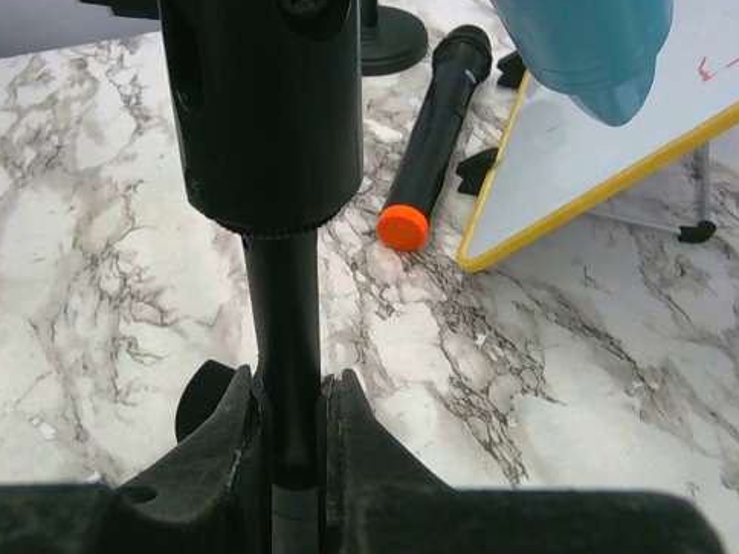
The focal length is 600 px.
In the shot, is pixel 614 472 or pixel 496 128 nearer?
pixel 614 472

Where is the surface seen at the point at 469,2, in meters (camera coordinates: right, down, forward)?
(0.105, -0.292, 0.655)

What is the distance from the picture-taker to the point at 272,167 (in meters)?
0.075

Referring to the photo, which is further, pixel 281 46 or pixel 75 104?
pixel 75 104

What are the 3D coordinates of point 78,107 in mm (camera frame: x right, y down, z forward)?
(-257, -150, 517)

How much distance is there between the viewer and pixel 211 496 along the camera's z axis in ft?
0.229

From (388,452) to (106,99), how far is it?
0.529 m

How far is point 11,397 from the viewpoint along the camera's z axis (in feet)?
1.042

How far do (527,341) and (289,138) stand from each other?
300 mm

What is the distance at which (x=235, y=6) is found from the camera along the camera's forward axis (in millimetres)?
65

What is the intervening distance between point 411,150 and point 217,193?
0.362 meters

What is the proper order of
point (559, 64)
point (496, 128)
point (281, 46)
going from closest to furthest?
point (281, 46) → point (559, 64) → point (496, 128)

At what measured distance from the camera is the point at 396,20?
58.9 cm

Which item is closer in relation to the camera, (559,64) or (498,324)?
(559,64)

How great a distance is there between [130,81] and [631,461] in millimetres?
507

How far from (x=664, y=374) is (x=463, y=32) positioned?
1.045 feet

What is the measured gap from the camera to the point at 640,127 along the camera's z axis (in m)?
0.287

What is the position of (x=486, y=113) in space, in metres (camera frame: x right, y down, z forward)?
(0.096, -0.135, 0.507)

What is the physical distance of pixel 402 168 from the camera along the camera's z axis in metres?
0.417

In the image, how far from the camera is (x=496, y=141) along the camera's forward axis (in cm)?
48.3

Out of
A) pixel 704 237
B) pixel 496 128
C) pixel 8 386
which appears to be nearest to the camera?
pixel 8 386

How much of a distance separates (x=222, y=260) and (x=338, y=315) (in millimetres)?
91

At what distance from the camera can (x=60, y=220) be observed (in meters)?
0.417
